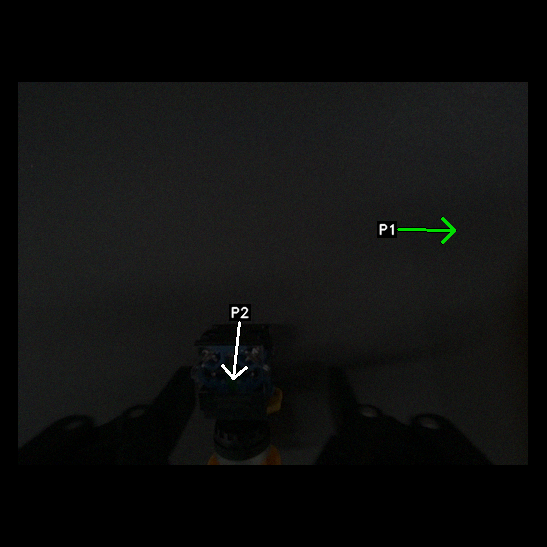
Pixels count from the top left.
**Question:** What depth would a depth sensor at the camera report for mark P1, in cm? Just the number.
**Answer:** 14.9

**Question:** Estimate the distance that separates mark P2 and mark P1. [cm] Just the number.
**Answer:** 12.8

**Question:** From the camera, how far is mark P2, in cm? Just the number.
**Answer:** 14.3

